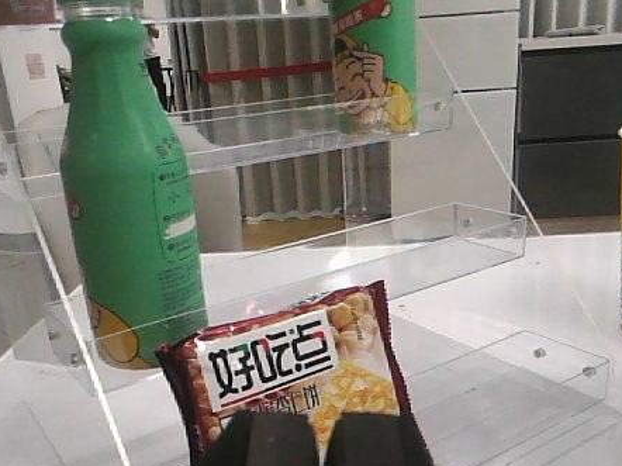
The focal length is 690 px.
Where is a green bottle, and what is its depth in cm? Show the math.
Pixel: (124, 171)
Opposite edges: (66, 191), (187, 168)
Apparent size = sqrt((187 - 66)^2 + (191 - 168)^2) = 123 px
Real size ≈ 6.3 cm
Depth = focal length * real size / apparent size = 690 * 6.3 / 123 = 35.3 cm
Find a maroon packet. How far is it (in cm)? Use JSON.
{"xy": [315, 358], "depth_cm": 38.2}
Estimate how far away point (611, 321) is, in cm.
65.0
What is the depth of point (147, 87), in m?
0.354
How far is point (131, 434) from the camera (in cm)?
51.9
